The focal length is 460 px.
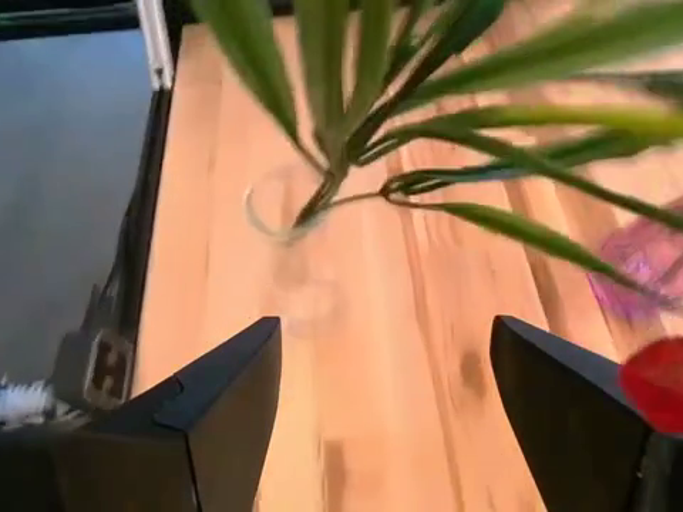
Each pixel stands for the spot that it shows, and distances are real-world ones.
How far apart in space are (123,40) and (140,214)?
0.900 feet

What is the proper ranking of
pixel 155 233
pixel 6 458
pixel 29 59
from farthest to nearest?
1. pixel 29 59
2. pixel 155 233
3. pixel 6 458

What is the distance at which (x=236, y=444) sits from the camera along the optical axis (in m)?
0.07

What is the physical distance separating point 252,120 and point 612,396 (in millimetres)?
470

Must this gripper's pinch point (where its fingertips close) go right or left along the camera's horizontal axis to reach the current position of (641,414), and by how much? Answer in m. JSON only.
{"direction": "right", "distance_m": 0.029}

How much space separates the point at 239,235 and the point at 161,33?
0.27 meters

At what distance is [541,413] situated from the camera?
3.28 inches

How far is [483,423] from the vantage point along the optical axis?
0.32 m

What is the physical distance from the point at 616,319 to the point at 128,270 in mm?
400

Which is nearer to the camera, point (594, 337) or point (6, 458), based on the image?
point (6, 458)

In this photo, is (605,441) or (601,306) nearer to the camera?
(605,441)

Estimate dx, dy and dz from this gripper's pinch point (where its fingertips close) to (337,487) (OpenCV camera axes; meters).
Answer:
(-0.014, 0.136, 0.199)

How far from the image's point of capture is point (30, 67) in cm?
213.0

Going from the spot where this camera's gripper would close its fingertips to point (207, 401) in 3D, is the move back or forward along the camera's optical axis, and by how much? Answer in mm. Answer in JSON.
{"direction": "back", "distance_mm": 43}

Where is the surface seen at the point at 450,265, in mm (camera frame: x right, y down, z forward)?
(91, 8, 387)

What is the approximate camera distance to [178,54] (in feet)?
1.81

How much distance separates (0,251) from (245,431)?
6.406 feet

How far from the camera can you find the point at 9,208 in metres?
1.73

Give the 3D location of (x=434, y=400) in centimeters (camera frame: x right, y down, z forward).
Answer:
(6.7, 10.4, 33.3)

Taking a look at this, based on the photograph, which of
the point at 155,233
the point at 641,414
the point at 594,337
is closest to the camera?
the point at 641,414

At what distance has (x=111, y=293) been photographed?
37.6cm

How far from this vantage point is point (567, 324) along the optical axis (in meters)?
0.35

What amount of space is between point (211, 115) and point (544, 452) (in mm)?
484

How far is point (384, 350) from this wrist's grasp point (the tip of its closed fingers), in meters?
0.25

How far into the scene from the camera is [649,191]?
41.4 cm

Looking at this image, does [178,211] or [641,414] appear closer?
[641,414]

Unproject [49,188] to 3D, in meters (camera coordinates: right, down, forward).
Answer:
(-1.114, -0.258, 1.765)
